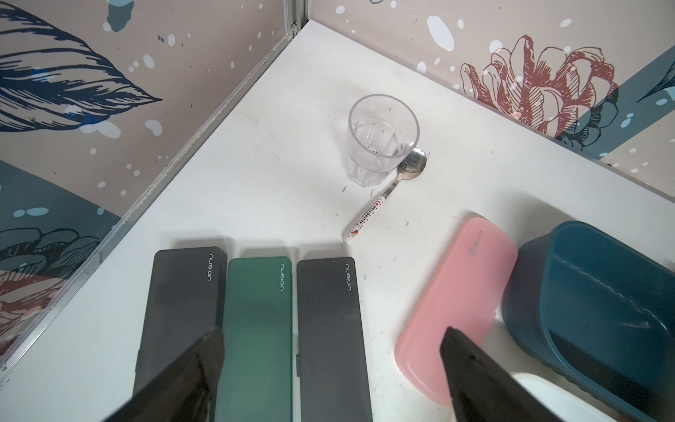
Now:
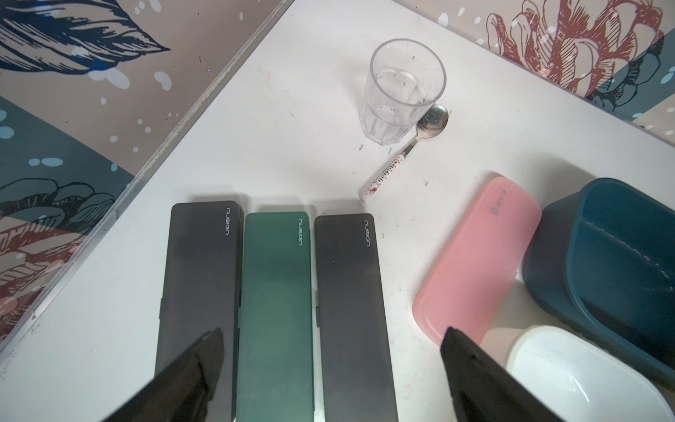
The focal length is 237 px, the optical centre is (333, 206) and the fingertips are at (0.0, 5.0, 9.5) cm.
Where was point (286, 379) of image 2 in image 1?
out of view
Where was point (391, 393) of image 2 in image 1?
out of view
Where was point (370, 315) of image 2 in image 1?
[351, 362]
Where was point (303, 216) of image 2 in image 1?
[285, 261]
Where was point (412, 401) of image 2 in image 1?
out of view
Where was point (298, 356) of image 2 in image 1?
[277, 408]
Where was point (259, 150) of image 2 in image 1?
[245, 193]
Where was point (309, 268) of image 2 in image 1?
[290, 314]
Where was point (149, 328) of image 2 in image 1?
[124, 382]
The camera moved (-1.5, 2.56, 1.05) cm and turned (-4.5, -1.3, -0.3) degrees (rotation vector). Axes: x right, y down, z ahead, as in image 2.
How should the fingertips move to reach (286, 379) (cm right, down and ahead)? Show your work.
In image 1: out of view, so can't triangulate
Depth ≈ 21.8 cm
Right of the camera ≈ -4.3 cm
Down from the camera ≈ 14.9 cm
Offset = (right, down, depth) - fingertips = (-4.3, 14.9, 21.8) - (0.0, 5.0, 9.5) = (-4.3, 9.9, 12.3) cm
Would the fingertips close on that exact spot? no
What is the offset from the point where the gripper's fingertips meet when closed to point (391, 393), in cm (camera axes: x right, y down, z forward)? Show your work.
In image 1: out of view, so can't triangulate
Depth ≈ 22.4 cm
Right of the camera ≈ 5.5 cm
Down from the camera ≈ 16.6 cm
Offset = (right, down, depth) - fingertips = (5.5, 16.6, 22.4) - (0.0, 5.0, 9.5) = (5.5, 11.6, 12.9) cm
Would the fingertips close on that exact spot? no
